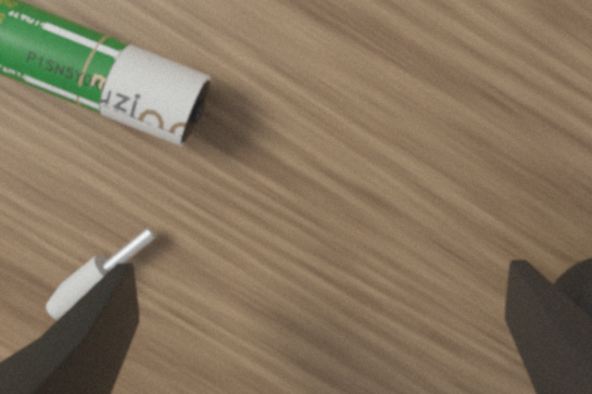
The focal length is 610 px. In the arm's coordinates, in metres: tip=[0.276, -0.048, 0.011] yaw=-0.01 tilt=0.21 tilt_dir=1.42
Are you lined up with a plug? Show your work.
Plug: pixel (94, 274)
Spot straight below the gripper: (316, 238)
Gap right in the picture: about -0.063 m
Gap up in the picture: about -0.007 m
Picture right, in the arm's axes = (cos(yaw), sin(yaw)) = (cos(-0.01), sin(-0.01)) = (1.000, -0.010)
Picture up, in the arm's axes = (-sin(yaw), cos(yaw)) = (0.010, 1.000)
Move = gap right * picture right + gap up * picture up = -0.063 * (1.000, -0.010) + (-0.007) * (0.010, 1.000) = (-0.063, -0.006) m
Target = tip + move = (0.276, -0.048) + (-0.063, -0.006) = (0.213, -0.054) m
Distance to move = sqrt((-0.063)^2 + (-0.006)^2) = 0.063 m
Lined up (within 0.02 m)? 0.063 >= 0.02, so no
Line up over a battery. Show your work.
Battery: pixel (68, 60)
Spot straight below the gripper: (316, 238)
Gap right in the picture: about -0.064 m
Gap up in the picture: about 0.054 m
Picture right, in the arm's axes = (cos(yaw), sin(yaw)) = (cos(-0.01), sin(-0.01)) = (1.000, -0.010)
Picture up, in the arm's axes = (-sin(yaw), cos(yaw)) = (0.010, 1.000)
Move = gap right * picture right + gap up * picture up = -0.064 * (1.000, -0.010) + 0.054 * (0.010, 1.000) = (-0.063, 0.055) m
Target = tip + move = (0.276, -0.048) + (-0.063, 0.055) = (0.213, 0.007) m
Distance to move = sqrt((-0.063)^2 + 0.055^2) = 0.084 m
Lined up to begin with (within 0.02 m)? 0.084 >= 0.02, so no
